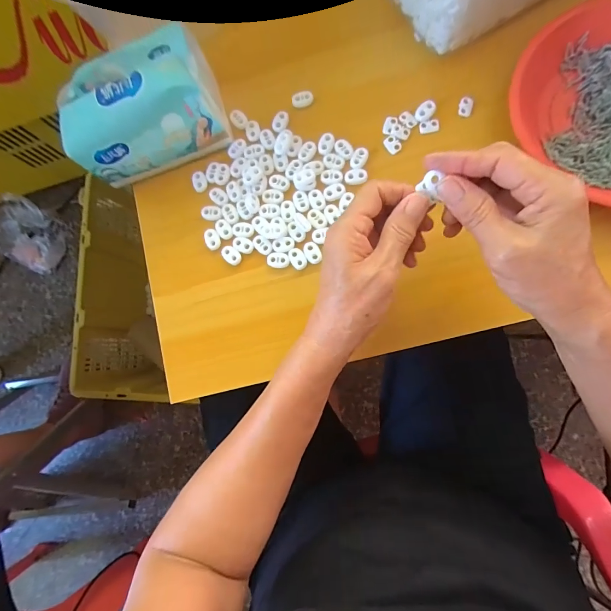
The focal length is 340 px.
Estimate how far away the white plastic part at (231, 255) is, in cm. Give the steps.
Endpoints: (222, 247), (239, 263)
Real size ≈ 2.4 cm
Size in pixels = √((239 - 222)² + (263 - 247)²) = 23 px
Depth = focal length · real size / size in pixels = 340 · 2.4 / 23 = 35.5 cm
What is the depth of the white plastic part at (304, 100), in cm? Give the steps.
Endpoints: (291, 99), (314, 99)
Real size ≈ 2.4 cm
Size in pixels = 314 - 291 = 23 px
Depth = focal length · real size / size in pixels = 340 · 2.4 / 23 = 35.5 cm
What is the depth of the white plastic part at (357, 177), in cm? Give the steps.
Endpoints: (344, 177), (367, 177)
Real size ≈ 2.4 cm
Size in pixels = 367 - 344 = 23 px
Depth = focal length · real size / size in pixels = 340 · 2.4 / 23 = 35.5 cm
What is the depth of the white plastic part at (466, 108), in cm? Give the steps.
Endpoints: (465, 96), (465, 118)
Real size ≈ 2.2 cm
Size in pixels = 118 - 96 = 22 px
Depth = focal length · real size / size in pixels = 340 · 2.2 / 22 = 34.0 cm
